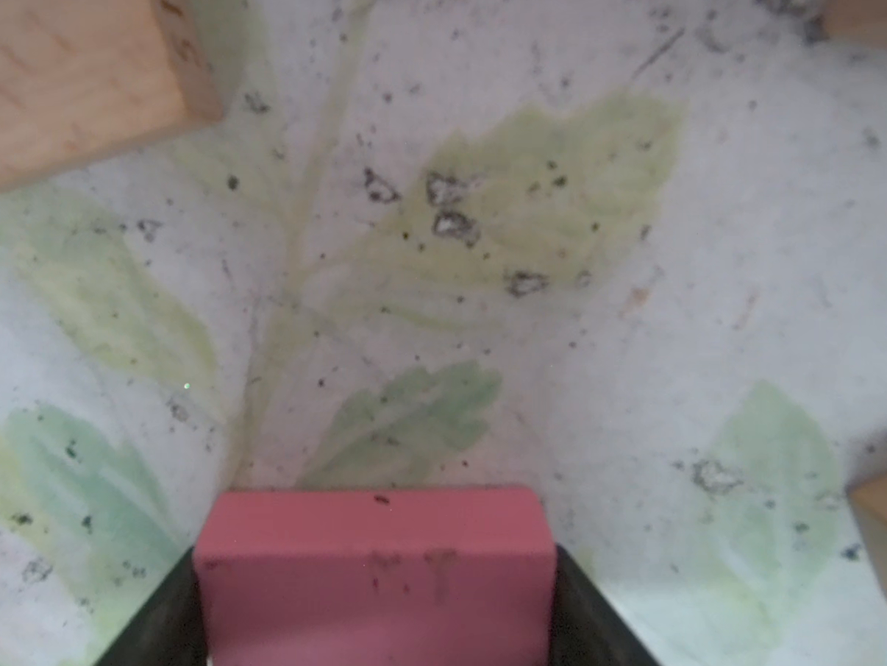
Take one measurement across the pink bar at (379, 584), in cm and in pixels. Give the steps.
Actual span ≈ 5.9 cm
Opposite edges: (200, 588), (553, 582)
Apparent span = √((553 − 200)² + (588 − 582)²) = 353 px
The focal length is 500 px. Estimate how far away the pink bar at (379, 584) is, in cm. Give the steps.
Distance from the camera = focal length × actual span / apparent span = 500 × 5.9 / 353 = 8.4 cm
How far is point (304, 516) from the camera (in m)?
0.090
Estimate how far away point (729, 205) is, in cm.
7.9
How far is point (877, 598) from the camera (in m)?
0.099
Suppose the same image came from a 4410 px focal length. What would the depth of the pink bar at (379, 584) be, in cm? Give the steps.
Distance from the camera = focal length × actual span / apparent span = 4410 × 5.9 / 353 = 73.7 cm
